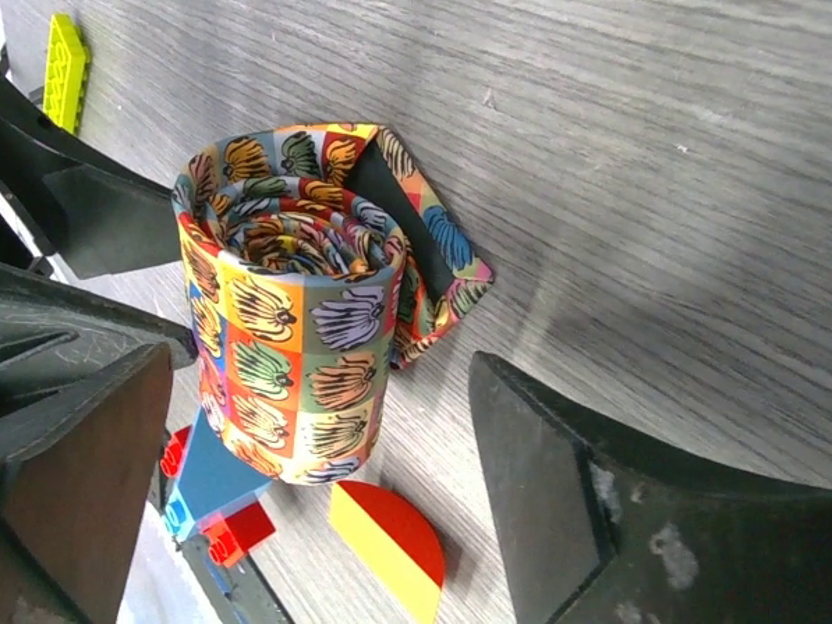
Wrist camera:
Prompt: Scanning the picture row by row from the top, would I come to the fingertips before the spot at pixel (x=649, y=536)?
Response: Yes.

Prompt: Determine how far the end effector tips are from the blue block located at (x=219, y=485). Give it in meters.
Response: 0.124 metres.

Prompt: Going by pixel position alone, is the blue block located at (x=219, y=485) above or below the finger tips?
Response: Below.

